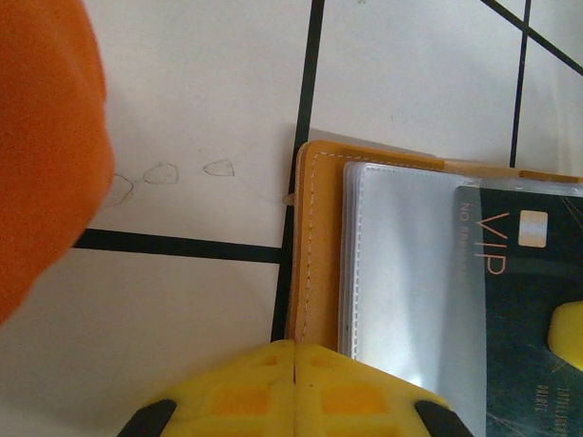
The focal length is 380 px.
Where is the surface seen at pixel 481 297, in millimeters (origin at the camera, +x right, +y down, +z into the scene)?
(58, 24, 115)

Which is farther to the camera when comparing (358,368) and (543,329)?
(543,329)

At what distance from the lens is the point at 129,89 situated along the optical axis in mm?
76

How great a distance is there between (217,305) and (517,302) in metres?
0.09

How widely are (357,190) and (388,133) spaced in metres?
0.03

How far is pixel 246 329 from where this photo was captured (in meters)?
0.09

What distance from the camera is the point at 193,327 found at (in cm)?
8.4

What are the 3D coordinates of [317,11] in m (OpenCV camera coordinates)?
(0.007, -0.054, 0.100)

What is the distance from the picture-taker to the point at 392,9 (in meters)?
0.11

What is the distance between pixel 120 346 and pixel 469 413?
0.10 m

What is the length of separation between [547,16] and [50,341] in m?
0.21

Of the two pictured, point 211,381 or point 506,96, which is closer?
point 211,381

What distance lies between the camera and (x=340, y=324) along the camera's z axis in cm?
9.3

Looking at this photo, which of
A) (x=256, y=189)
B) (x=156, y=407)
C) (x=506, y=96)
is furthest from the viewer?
(x=506, y=96)

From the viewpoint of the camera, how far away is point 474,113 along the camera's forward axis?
137 mm

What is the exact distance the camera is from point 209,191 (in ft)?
0.28

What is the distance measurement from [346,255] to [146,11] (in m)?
0.07

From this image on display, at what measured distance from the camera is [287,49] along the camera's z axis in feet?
0.31

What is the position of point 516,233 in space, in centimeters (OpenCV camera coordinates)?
(6.9, 0.5, 11.6)

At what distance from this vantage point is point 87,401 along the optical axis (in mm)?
73

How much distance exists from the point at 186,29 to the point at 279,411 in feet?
0.26

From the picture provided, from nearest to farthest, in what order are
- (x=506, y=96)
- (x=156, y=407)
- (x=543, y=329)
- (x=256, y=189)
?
(x=156, y=407) → (x=256, y=189) → (x=543, y=329) → (x=506, y=96)

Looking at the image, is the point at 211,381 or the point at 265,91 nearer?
the point at 211,381
